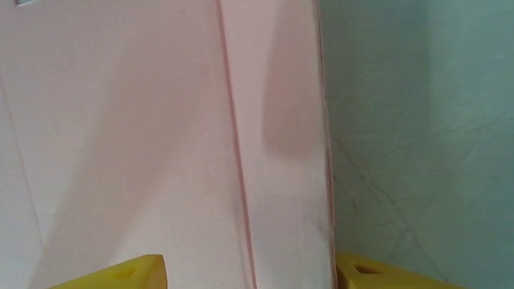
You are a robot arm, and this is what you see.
**How far do I need to slide sideways to line up with the paper box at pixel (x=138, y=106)? In millimetres, please.**
34 millimetres left

**If the gripper moves 22 millimetres in the direction it points, is it still short of the paper box, or not? (Y/N)**
Y

